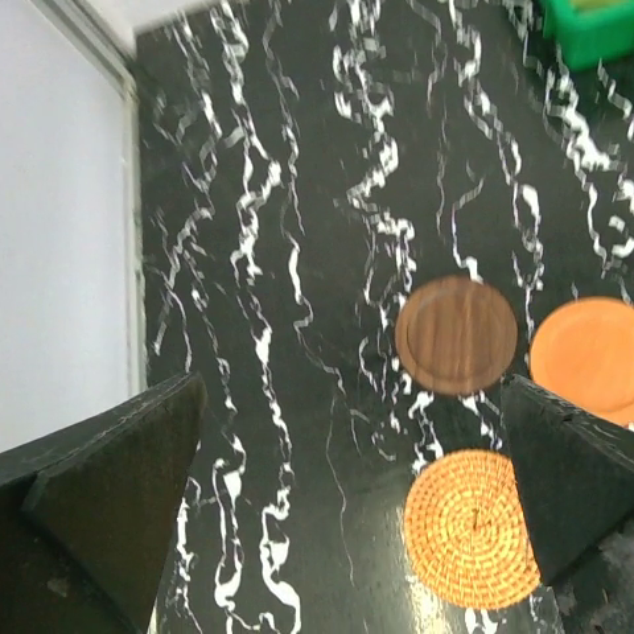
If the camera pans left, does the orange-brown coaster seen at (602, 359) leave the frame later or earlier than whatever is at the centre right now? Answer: Earlier.
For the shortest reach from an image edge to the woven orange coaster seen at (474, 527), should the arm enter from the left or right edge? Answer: Right.
